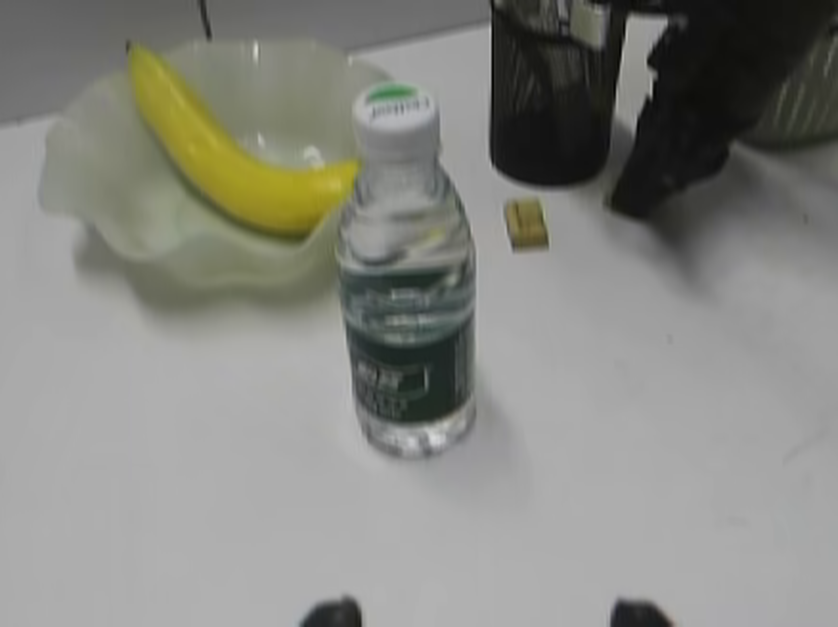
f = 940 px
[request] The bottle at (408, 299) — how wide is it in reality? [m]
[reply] I'd estimate 0.056 m.
